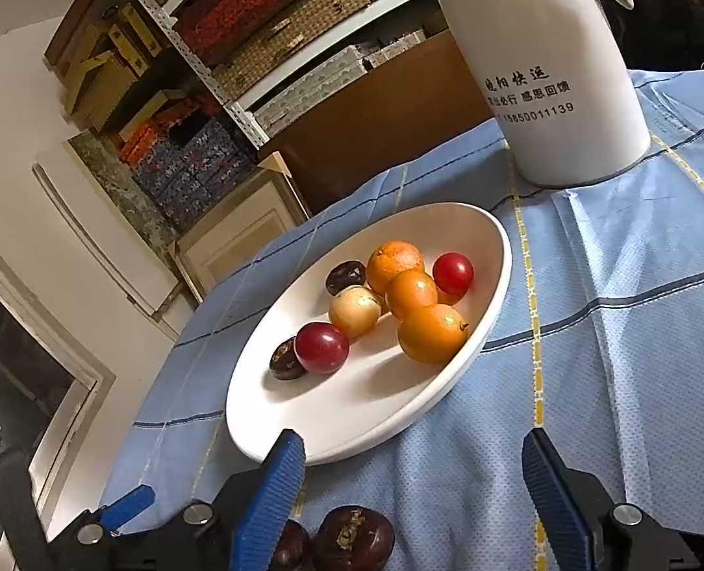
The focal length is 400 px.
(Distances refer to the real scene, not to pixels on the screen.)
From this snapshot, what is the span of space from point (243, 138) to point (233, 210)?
26.3cm

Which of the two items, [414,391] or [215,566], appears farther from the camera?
[414,391]

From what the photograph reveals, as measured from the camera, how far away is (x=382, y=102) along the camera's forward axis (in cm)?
107.9

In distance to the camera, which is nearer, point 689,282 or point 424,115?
point 689,282

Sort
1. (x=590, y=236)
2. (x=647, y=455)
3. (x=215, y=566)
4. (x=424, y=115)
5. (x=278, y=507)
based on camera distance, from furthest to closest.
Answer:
(x=424, y=115) → (x=590, y=236) → (x=647, y=455) → (x=278, y=507) → (x=215, y=566)

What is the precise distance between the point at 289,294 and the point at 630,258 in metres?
0.32

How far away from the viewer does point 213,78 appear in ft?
3.72

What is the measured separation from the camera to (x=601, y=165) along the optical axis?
28.1 cm

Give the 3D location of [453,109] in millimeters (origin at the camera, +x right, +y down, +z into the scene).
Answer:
(266, -504, 1026)

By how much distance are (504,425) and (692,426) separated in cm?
9.7

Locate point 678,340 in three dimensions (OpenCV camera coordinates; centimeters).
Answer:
(16.2, 2.3, 15.0)

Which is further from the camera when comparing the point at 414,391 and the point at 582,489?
the point at 414,391

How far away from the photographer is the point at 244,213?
1.35 meters

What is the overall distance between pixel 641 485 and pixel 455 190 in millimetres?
371

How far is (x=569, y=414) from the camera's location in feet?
0.55

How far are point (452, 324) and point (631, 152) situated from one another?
0.768ft

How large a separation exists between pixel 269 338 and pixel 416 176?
306 mm

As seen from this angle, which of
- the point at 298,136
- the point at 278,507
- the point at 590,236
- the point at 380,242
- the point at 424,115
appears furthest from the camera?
the point at 298,136

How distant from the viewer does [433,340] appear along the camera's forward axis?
221 millimetres

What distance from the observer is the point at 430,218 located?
1.147 ft

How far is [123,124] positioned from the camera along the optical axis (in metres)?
1.43

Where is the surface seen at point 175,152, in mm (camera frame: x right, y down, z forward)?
(-714, -538, 1424)

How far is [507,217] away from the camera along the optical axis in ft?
1.08
